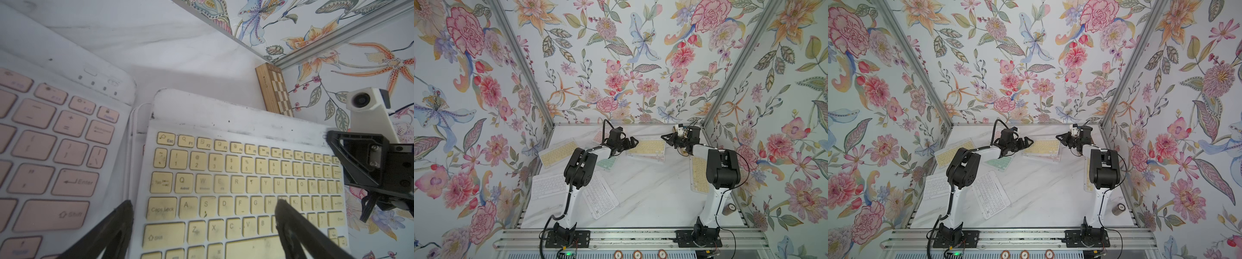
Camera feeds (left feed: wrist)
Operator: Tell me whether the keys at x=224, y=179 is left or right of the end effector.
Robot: right
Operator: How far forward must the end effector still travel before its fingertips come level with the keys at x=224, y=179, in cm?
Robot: 2.6
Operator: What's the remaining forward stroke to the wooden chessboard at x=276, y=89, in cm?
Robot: 30.6
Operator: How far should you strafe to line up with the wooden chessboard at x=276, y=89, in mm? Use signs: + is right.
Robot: 182
